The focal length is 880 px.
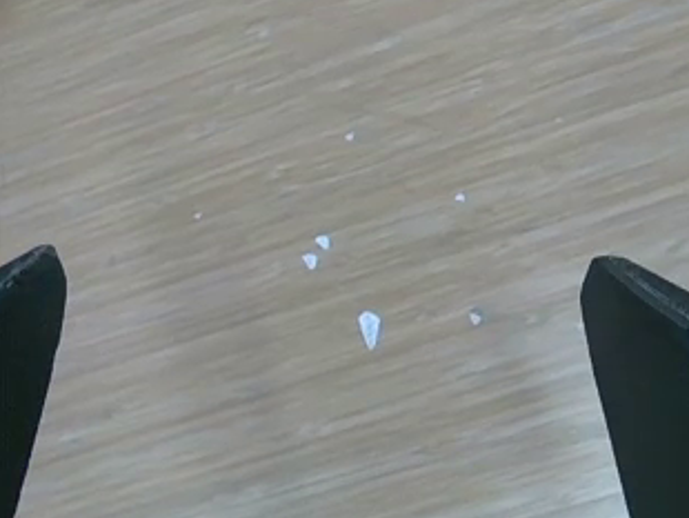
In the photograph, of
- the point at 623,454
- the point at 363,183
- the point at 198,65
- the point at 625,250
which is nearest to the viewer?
the point at 623,454

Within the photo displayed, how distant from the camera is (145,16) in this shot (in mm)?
439

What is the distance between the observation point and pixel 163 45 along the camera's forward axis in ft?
1.424

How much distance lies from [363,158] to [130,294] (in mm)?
127

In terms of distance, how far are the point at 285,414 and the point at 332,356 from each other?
0.032 m

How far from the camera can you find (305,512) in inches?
15.08

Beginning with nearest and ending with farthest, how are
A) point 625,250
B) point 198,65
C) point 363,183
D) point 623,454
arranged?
point 623,454 → point 625,250 → point 363,183 → point 198,65

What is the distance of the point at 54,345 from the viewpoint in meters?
0.150

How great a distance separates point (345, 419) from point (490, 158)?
0.132 meters

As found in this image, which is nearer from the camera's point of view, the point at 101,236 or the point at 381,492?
the point at 381,492

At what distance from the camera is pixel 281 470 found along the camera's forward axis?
388 millimetres

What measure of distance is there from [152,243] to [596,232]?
0.205 m

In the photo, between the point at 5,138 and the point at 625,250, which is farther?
the point at 5,138

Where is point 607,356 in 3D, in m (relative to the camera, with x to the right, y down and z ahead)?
(0.043, 0.016, 0.144)

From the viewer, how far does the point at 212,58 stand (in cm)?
42.8

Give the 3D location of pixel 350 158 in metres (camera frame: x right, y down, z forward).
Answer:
(0.003, -0.047, 0.406)

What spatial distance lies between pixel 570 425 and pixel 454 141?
13.3 centimetres

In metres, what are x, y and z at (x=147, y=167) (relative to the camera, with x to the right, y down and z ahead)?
(-0.096, -0.045, 0.424)

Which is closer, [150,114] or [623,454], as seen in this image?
[623,454]

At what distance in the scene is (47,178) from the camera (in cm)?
43.3

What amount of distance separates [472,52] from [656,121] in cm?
8.9

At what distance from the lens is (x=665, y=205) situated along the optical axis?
37.6 cm

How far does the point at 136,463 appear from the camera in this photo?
400 millimetres
